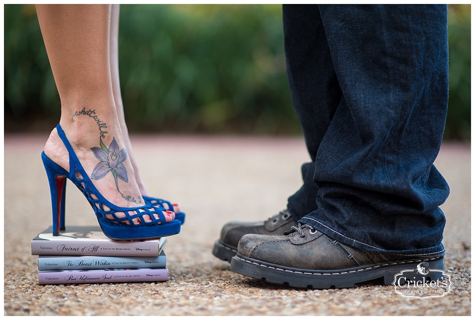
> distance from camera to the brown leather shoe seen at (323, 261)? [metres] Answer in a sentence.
The depth of the brown leather shoe seen at (323, 261) is 1.001 metres.
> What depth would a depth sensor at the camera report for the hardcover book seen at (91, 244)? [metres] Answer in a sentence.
In camera coordinates, the hardcover book seen at (91, 244) has a depth of 1.051 metres.
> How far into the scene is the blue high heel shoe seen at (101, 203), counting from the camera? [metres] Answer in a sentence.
The distance from the camera to the blue high heel shoe seen at (101, 203) is 1.049 metres.
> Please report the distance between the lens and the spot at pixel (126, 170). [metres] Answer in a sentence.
The spot at pixel (126, 170) has a depth from the camera of 1.086 metres.
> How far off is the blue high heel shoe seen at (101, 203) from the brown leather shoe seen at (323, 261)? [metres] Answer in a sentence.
As the crow flies, the brown leather shoe seen at (323, 261) to the blue high heel shoe seen at (101, 203) is 0.368 metres.
